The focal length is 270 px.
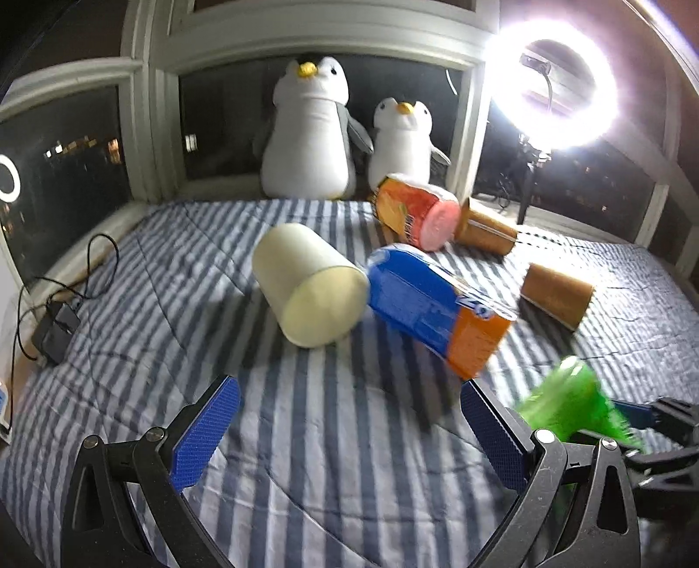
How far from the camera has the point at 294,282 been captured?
175 millimetres

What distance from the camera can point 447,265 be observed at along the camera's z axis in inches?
12.57

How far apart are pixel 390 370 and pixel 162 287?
0.26m

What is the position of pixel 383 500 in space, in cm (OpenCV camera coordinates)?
(1.9, 12.0, 12.5)

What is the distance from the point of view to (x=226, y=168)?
54.1cm

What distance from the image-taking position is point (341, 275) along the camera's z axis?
0.605 feet

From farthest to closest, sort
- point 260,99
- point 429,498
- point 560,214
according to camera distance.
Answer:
point 560,214 → point 260,99 → point 429,498

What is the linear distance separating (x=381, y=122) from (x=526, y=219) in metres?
0.41

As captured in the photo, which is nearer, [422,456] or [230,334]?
[422,456]

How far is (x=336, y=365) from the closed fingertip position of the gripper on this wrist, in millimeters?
74

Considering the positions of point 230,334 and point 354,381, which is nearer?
point 354,381

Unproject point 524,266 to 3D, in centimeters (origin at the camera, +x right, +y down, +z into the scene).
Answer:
(25.9, -4.7, 34.1)

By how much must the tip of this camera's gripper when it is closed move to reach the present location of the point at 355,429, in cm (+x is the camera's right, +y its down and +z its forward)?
(0.3, 5.2, 3.2)

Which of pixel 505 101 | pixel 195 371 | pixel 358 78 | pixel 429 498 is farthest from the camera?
pixel 358 78

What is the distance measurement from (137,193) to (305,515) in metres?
0.70

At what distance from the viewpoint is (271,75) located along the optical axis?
0.40 m

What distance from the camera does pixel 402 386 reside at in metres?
0.19

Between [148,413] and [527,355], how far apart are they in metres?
0.33

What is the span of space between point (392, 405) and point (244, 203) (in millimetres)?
395

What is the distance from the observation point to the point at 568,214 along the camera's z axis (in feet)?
1.89

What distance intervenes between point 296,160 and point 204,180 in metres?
0.31

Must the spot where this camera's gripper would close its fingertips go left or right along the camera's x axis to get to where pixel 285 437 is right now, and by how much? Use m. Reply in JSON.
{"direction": "left", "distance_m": 0.042}

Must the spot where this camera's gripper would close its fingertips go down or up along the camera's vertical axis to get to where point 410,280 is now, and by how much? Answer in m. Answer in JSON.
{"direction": "up", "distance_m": 0.048}

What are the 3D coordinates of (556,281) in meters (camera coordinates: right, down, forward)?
(0.220, -0.018, 0.227)

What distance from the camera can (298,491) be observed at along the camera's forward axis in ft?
0.41

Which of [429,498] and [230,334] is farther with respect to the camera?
[230,334]

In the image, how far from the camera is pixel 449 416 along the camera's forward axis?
0.17 metres
